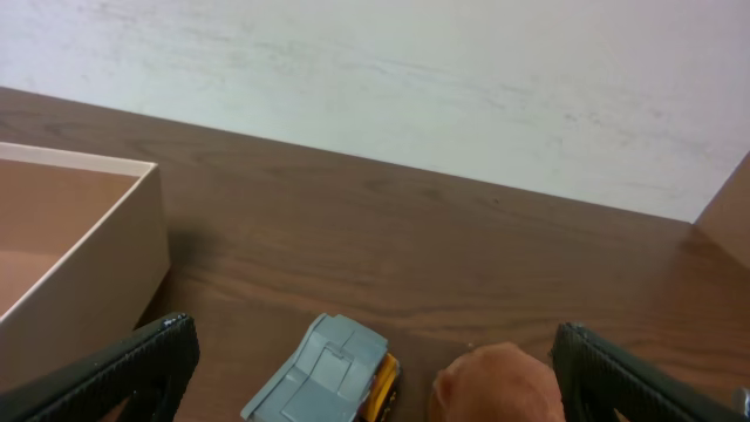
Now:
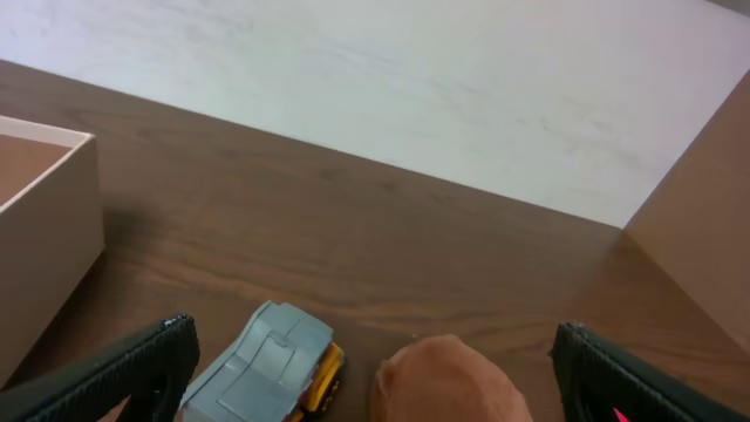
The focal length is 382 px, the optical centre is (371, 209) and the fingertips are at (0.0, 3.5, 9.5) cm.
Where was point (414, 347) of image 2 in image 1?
[470, 356]
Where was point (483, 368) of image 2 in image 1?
[545, 378]
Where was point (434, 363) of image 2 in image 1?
[492, 373]
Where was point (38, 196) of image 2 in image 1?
[114, 222]
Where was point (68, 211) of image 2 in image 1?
[139, 234]
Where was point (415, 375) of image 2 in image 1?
[473, 385]
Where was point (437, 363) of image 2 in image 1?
[496, 373]
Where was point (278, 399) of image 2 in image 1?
[338, 410]
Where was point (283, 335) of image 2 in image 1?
[339, 347]
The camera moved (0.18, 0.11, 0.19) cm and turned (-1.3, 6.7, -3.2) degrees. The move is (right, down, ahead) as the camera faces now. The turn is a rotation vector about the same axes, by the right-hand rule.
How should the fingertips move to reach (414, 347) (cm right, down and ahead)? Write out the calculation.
Match in image 1: (470, 356)
Lens distortion: small
Corrected for the turn = (470, 356) rotated by (1.3, -6.7, 3.2) degrees = (415, 347)
Disparity in x = 415 - 414 = 1 px, too small to triangulate
Depth ~ 24.0 cm
Right of the camera = (x - centre x) * depth / focal length = (414 - 371) * 24.0 / 382 = 2.7 cm
Down from the camera = (y - centre y) * depth / focal length = (347 - 209) * 24.0 / 382 = 8.7 cm
From the fingertips = (right, down, depth) - fingertips = (2.7, 8.7, 24.0) - (0.0, 3.5, 9.5) = (2.7, 5.2, 14.5) cm
Is that point where the fingertips would close? no
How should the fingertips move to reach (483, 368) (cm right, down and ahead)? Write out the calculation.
Match in image 1: (545, 378)
Lens distortion: small
Corrected for the turn = (545, 378) rotated by (1.3, -6.7, 3.2) degrees = (483, 369)
Disparity in y = 369 - 368 = 1 px, too small to triangulate
Depth ~ 21.9 cm
Right of the camera = (x - centre x) * depth / focal length = (483 - 371) * 21.9 / 382 = 6.4 cm
Down from the camera = (y - centre y) * depth / focal length = (368 - 209) * 21.9 / 382 = 9.1 cm
From the fingertips = (right, down, depth) - fingertips = (6.4, 9.1, 21.9) - (0.0, 3.5, 9.5) = (6.4, 5.6, 12.4) cm
Is that point where the fingertips would close? no
